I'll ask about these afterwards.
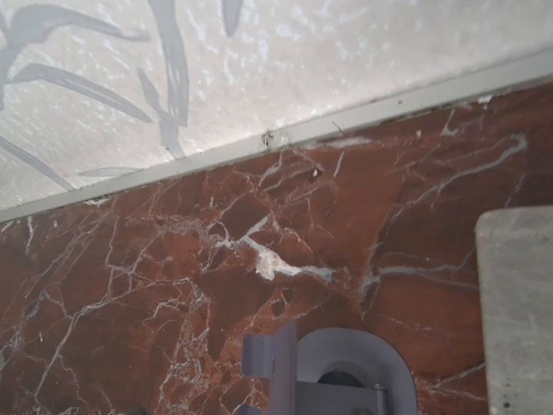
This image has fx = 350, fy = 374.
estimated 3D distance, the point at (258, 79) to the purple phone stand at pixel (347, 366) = 22.8 cm
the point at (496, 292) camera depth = 18.0 cm
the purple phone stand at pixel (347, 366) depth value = 22.2 cm
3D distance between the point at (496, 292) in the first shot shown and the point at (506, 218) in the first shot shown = 3.7 cm
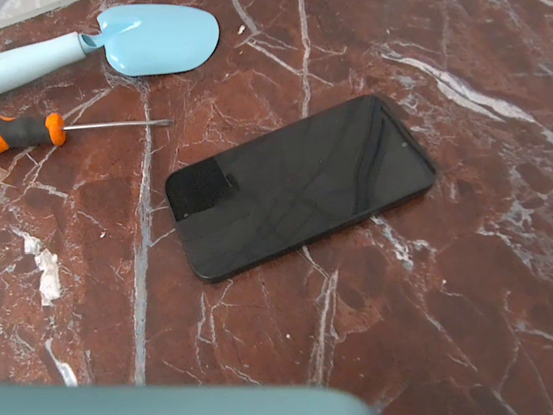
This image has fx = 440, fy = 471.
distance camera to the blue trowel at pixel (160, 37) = 30.6 cm
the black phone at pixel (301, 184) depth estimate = 25.8 cm
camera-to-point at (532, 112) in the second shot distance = 29.9 cm
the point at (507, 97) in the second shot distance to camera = 30.5 cm
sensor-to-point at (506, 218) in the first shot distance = 19.2 cm
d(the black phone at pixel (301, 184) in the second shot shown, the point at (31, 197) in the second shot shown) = 16.5 cm
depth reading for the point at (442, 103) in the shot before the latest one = 28.3 cm
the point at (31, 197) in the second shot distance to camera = 25.5 cm
